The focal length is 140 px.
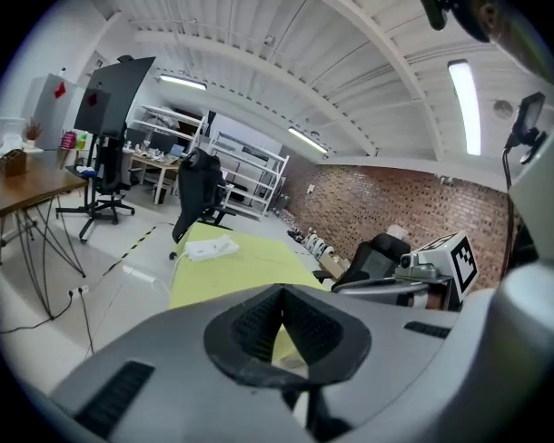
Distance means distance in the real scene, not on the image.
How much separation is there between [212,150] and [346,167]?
3.640 m

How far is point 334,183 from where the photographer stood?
3.521m

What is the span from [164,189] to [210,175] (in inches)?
48.03

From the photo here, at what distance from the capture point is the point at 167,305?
30.55 inches

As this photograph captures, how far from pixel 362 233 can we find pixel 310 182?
272.4 cm

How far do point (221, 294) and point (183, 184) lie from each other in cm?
82.2

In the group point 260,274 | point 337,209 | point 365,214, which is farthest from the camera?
point 337,209

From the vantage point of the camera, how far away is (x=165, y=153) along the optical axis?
2.260 meters

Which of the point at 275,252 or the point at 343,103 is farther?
the point at 343,103

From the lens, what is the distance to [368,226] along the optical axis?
237.5cm

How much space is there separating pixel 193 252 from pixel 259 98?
145.81 inches

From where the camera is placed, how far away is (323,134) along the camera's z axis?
3190 millimetres

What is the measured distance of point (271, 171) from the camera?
363.3 cm

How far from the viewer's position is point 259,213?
164.85 inches

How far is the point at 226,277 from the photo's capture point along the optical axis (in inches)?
17.18

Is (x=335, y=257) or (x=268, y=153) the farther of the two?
(x=268, y=153)

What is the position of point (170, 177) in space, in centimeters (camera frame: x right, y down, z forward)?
(-302.6, -123.7, 323.3)

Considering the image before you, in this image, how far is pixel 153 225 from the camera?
1507mm

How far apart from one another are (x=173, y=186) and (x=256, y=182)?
218.3 cm

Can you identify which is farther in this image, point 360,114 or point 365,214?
point 365,214

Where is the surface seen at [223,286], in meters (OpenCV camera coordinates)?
(-0.168, 0.205, 0.396)

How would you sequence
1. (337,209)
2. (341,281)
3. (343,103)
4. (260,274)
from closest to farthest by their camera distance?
(260,274)
(341,281)
(343,103)
(337,209)

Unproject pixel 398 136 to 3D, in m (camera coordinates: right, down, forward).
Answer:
(2.199, -1.549, 1.739)
